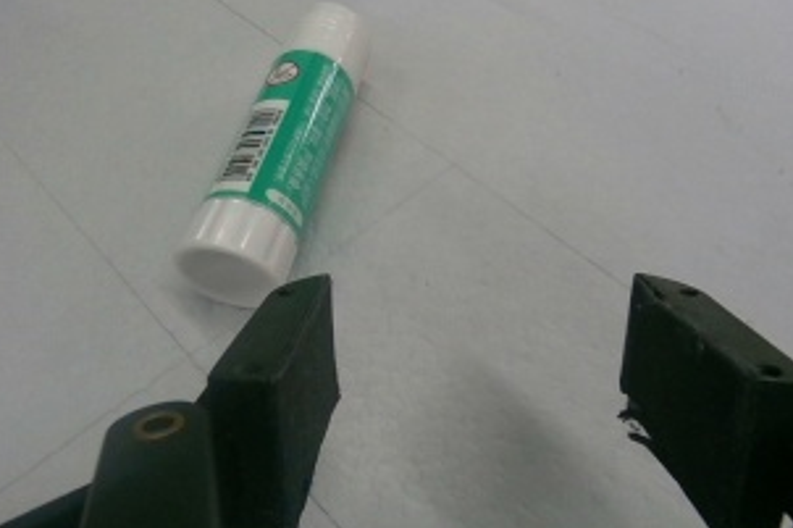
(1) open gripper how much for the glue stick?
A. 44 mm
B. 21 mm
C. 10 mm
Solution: B
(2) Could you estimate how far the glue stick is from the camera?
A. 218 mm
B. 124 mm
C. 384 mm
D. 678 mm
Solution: B
